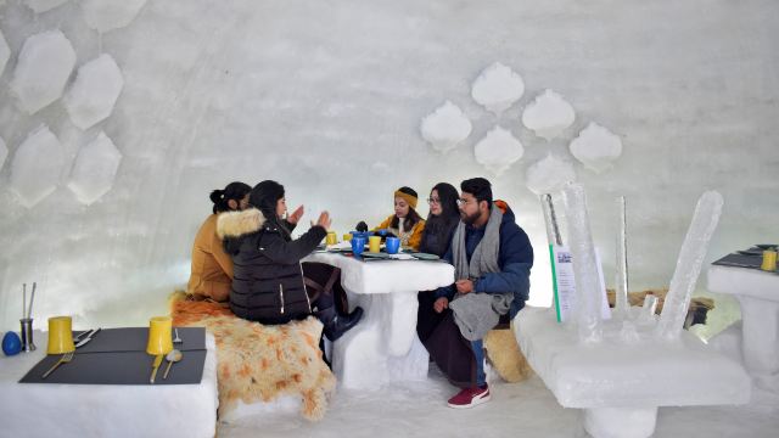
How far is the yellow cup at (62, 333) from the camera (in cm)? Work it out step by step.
Endpoints: (60, 316), (60, 354)
Physical size ≈ 11.4 cm
Size in the image = 354 − 316 = 38 px
Focal length ≈ 630 px
Depth = focal length × physical size ÷ size in the image = 630 × 11.4 ÷ 38 = 189.0 cm
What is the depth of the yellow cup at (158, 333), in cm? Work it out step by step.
Endpoints: (159, 316), (159, 355)
Physical size ≈ 11.5 cm
Size in the image = 355 − 316 = 39 px
Depth = focal length × physical size ÷ size in the image = 630 × 11.5 ÷ 39 = 185.8 cm
